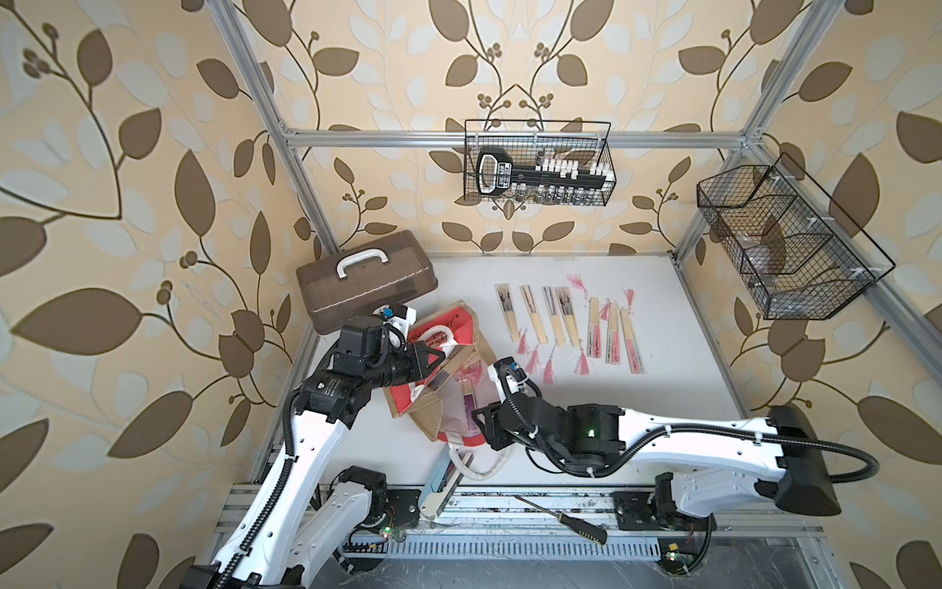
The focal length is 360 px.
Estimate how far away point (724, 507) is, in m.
0.560
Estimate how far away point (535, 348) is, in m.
1.001
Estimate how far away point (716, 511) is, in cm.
57.4
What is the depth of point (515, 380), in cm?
60.9
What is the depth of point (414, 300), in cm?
94.4
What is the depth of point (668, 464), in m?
0.460
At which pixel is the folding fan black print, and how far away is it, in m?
(503, 289), 1.122 m
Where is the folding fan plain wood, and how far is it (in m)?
(533, 364), 0.967 m
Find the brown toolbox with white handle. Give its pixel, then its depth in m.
(349, 283), 0.895 m
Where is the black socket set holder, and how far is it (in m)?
(590, 185), 0.856 m
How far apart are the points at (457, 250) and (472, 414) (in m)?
0.702
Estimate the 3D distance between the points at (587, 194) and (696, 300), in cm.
57.8
